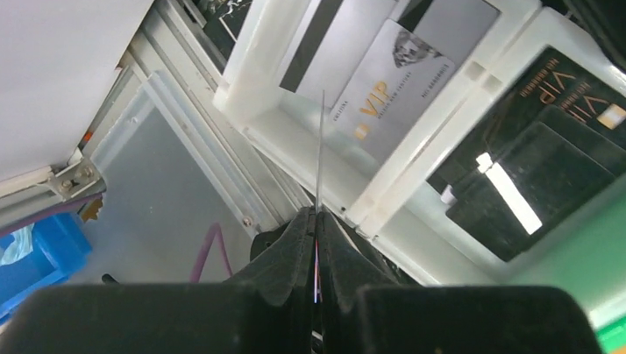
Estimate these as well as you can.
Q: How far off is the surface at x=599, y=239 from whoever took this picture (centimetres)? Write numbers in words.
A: Twenty-one centimetres.
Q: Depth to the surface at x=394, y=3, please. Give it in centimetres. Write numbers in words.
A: Twenty-three centimetres.
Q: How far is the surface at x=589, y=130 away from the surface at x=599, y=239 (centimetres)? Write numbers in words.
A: Six centimetres.
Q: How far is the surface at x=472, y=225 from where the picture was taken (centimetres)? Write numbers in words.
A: Twenty-six centimetres.
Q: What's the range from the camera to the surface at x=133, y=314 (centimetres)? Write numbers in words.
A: Three centimetres.
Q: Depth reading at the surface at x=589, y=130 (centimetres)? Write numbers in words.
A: Twenty centimetres.
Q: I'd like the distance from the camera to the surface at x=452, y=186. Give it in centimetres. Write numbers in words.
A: Twenty-five centimetres.
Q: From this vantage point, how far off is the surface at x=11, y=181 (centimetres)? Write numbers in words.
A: Forty-three centimetres.
